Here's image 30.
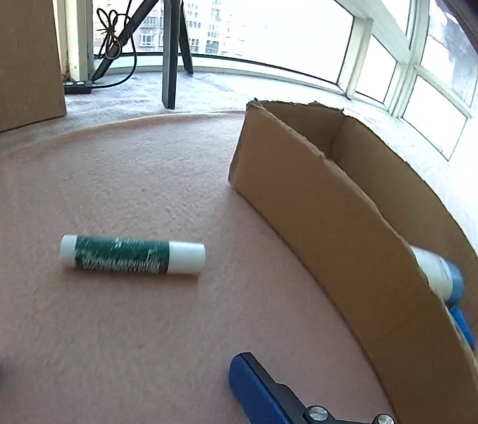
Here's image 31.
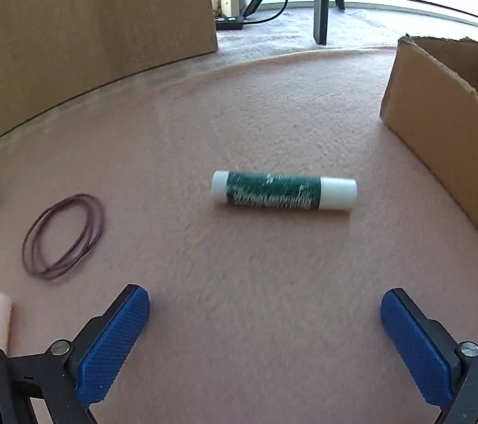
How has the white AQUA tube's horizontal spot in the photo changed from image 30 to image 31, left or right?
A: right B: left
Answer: A
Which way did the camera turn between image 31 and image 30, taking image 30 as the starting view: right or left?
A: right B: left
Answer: B
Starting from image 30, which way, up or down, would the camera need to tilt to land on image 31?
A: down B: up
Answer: A
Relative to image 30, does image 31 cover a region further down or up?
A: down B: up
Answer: A
